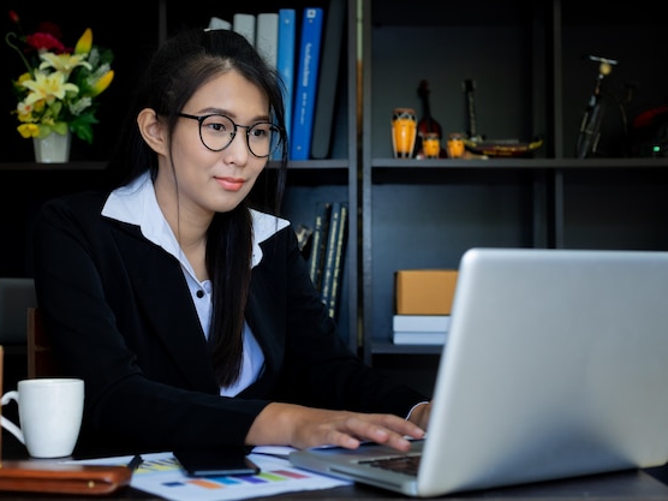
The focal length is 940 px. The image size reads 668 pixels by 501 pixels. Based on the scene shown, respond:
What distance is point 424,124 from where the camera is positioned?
2599 mm

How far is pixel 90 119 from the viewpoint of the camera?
243 cm

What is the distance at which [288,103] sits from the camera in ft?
7.94

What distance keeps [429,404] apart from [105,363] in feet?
1.54

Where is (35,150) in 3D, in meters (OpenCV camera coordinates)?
(-0.79, -0.26, 2.49)

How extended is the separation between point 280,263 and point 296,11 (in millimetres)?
918

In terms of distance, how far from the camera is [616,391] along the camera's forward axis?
2.95 ft

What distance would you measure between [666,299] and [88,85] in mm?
1863

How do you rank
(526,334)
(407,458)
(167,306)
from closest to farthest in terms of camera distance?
(526,334) < (407,458) < (167,306)

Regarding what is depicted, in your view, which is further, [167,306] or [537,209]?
[537,209]

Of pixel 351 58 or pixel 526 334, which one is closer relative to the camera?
pixel 526 334

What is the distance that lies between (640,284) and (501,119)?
1.94 meters

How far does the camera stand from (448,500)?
0.81m

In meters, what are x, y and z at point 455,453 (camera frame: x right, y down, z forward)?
(0.10, 0.17, 0.79)

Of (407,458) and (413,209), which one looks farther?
(413,209)

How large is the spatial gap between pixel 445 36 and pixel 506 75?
0.21 meters

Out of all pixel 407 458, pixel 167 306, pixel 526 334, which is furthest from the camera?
pixel 167 306

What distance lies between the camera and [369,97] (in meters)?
2.39

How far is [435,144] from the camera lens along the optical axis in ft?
8.17

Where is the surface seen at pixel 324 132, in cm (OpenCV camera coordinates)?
(-2, -30, 242)

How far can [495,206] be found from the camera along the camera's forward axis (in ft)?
8.97

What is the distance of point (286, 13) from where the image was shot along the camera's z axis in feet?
7.98

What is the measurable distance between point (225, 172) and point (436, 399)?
97 centimetres
